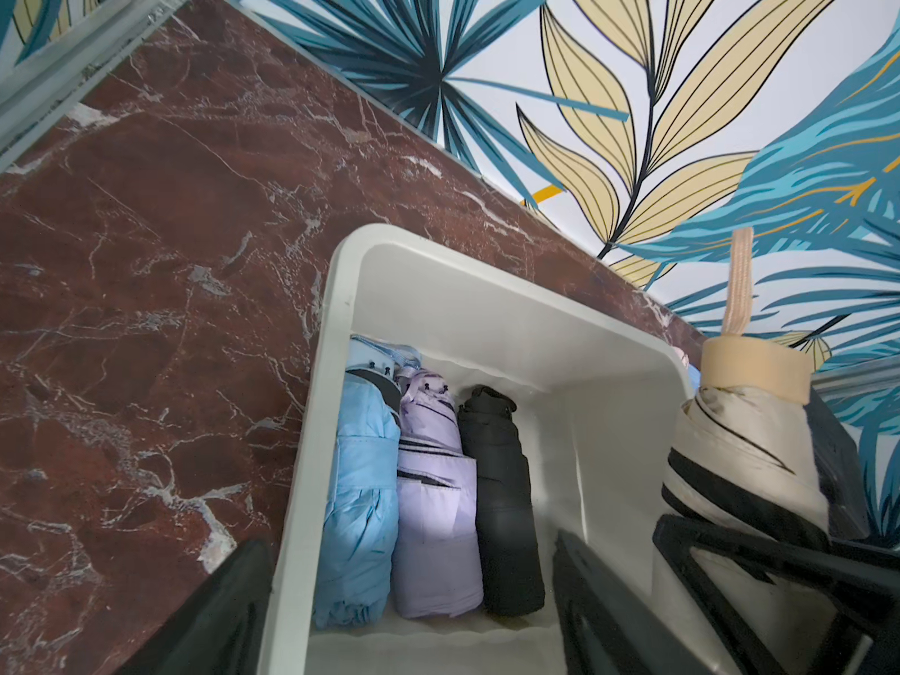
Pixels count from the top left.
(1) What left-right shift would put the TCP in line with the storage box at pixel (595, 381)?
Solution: Approximately 6.7 inches to the right.
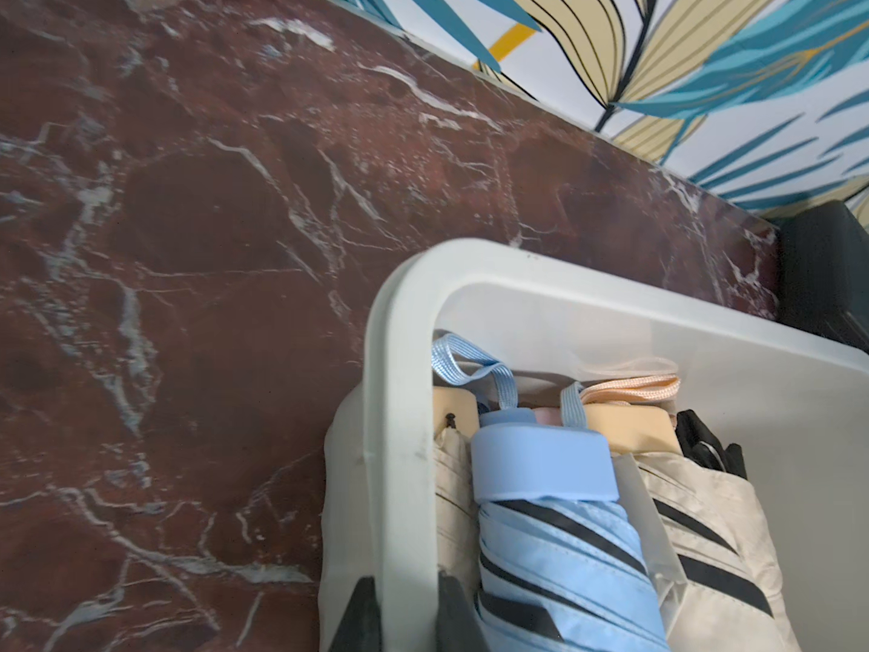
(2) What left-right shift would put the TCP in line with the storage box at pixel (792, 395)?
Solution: Approximately 7.9 inches to the right.
